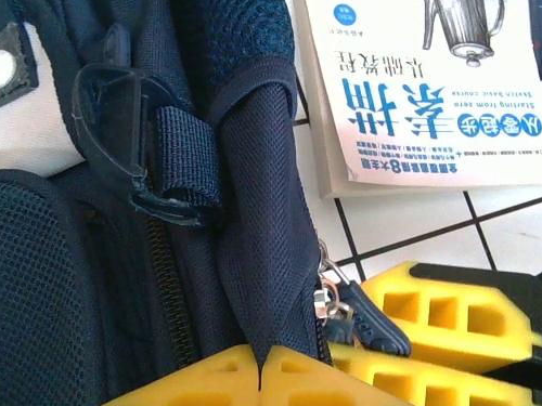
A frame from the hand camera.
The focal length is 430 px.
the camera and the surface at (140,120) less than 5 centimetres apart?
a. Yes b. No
b
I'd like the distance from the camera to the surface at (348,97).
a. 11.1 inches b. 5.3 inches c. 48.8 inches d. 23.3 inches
a
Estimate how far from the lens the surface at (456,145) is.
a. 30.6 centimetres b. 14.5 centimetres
a
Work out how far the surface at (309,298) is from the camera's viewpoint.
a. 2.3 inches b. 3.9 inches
b
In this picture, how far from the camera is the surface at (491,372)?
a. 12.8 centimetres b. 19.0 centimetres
a
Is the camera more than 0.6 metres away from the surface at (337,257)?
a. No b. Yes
a
